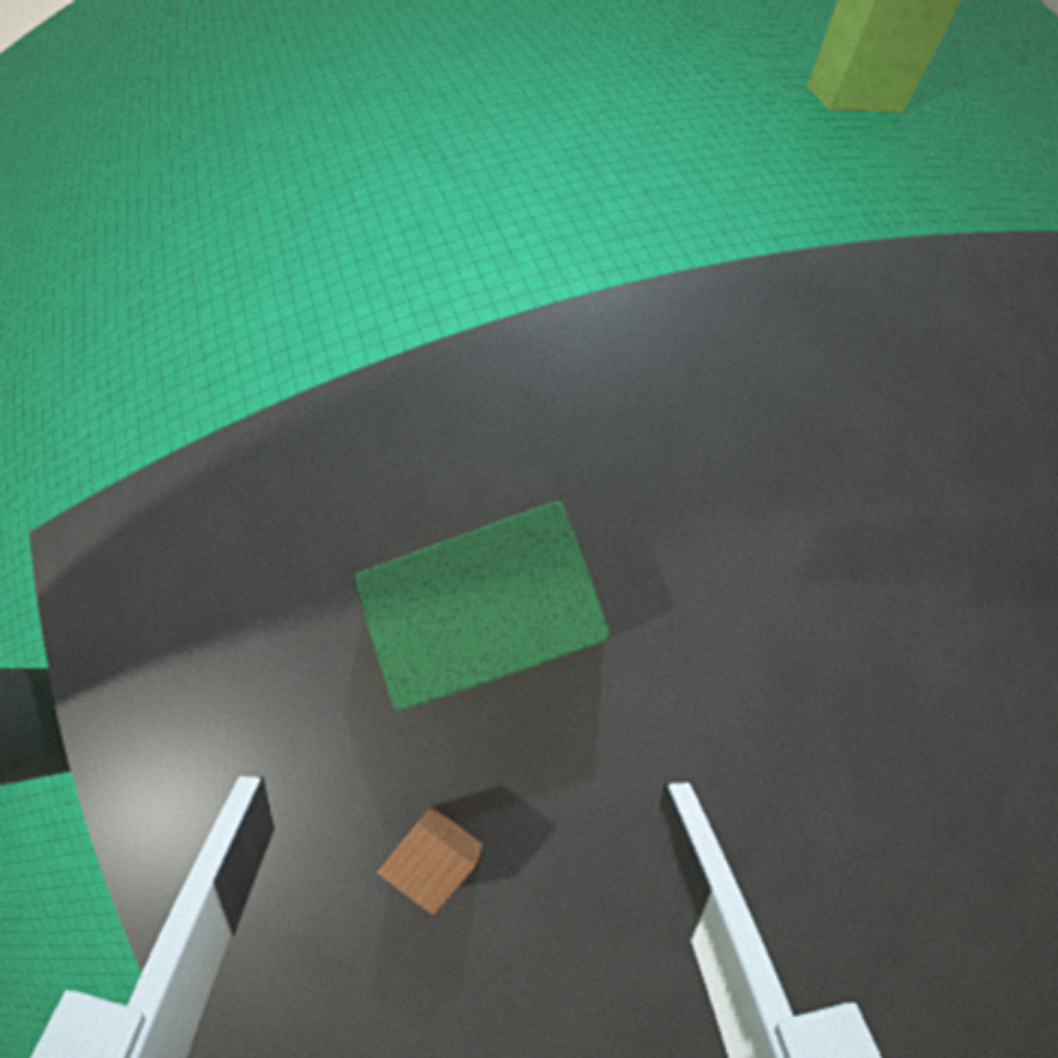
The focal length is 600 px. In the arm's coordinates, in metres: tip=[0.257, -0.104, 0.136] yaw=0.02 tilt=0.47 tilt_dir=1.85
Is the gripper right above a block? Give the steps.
Block: pixel (433, 860)
Spot straight below the gripper: (503, 738)
Gap right in the image ~ -0.028 m
Gap up in the image ~ -0.053 m
Image right, in the arm's axes = (cos(yaw), sin(yaw)) = (cos(0.02), sin(0.02)) = (1.000, 0.020)
Image up, in the arm's axes = (-sin(yaw), cos(yaw)) = (-0.020, 1.000)
Move = gap right * image right + gap up * image up = -0.028 * (1.000, 0.020) + (-0.053) * (-0.020, 1.000) = (-0.027, -0.054) m
Goal = tip + move = (0.257, -0.104) + (-0.027, -0.054) = (0.230, -0.158) m
Length of the move = sqrt((-0.027)**2 + (-0.054)**2) = 0.060 m
Lined up (within 0.02 m)? 0.060 >= 0.02, so no
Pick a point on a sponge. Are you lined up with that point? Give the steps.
Sponge: pixel (481, 607)
Spot straight below the gripper: (503, 738)
Gap right in the image ~ -0.009 m
Gap up in the image ~ 0.061 m
Image right, in the arm's axes = (cos(yaw), sin(yaw)) = (cos(0.02), sin(0.02)) = (1.000, 0.020)
Image up, in the arm's axes = (-sin(yaw), cos(yaw)) = (-0.020, 1.000)
Move = gap right * image right + gap up * image up = -0.009 * (1.000, 0.020) + 0.061 * (-0.020, 1.000) = (-0.010, 0.061) m
Goal = tip + move = (0.257, -0.104) + (-0.010, 0.061) = (0.247, -0.043) m
Length of the move = sqrt((-0.010)**2 + 0.061**2) = 0.062 m
Lined up (within 0.02 m)? 0.062 >= 0.02, so no
